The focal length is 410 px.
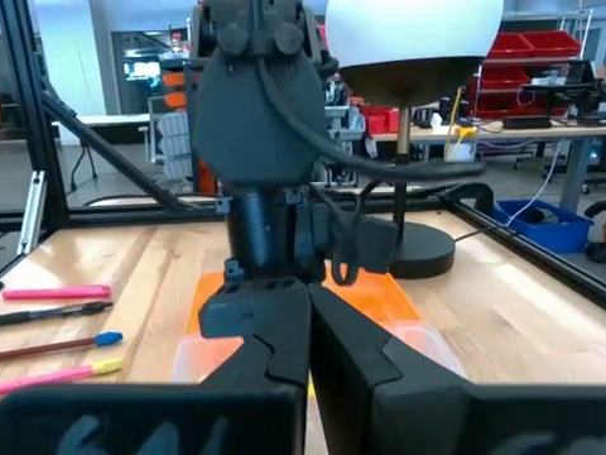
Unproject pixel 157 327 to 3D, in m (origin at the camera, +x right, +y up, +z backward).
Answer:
(-0.152, -0.105, -0.413)

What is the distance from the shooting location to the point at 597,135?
247.4 cm

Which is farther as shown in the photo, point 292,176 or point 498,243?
point 498,243

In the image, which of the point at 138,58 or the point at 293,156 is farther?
the point at 138,58

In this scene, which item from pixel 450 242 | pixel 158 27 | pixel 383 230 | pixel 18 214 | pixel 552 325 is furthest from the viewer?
pixel 158 27

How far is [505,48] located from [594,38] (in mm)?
1463

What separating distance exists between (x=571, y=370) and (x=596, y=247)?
2.425 m

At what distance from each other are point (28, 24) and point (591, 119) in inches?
128.21

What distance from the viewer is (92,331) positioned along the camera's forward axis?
0.405m

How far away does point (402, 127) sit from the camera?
0.533 m

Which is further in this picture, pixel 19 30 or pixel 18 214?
pixel 18 214

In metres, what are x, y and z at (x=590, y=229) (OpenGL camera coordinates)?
(1.659, -0.012, -2.524)

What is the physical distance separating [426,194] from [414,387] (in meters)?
0.775

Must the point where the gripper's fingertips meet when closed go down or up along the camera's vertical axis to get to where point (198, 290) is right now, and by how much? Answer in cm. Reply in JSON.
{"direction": "down", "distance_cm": 5.1}

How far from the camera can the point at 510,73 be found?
368.2 centimetres

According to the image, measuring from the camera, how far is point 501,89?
3.591m

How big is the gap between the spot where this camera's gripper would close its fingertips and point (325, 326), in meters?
0.027

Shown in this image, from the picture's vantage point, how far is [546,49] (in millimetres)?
3610

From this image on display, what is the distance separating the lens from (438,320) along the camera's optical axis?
0.431 m

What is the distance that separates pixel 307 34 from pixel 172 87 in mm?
2578

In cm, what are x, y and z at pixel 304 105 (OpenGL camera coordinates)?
(0.0, 5.4, -18.3)

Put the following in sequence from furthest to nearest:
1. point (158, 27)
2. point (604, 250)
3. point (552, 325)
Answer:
point (158, 27), point (604, 250), point (552, 325)

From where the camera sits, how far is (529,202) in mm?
2636

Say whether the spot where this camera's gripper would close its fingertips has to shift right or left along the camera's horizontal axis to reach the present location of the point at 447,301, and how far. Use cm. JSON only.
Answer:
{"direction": "right", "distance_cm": 15.7}

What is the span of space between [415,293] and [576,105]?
362.8 cm

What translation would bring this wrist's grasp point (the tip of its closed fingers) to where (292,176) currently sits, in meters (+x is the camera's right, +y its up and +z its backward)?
(-0.006, 0.042, -0.075)

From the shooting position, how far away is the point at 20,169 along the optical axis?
3.625m
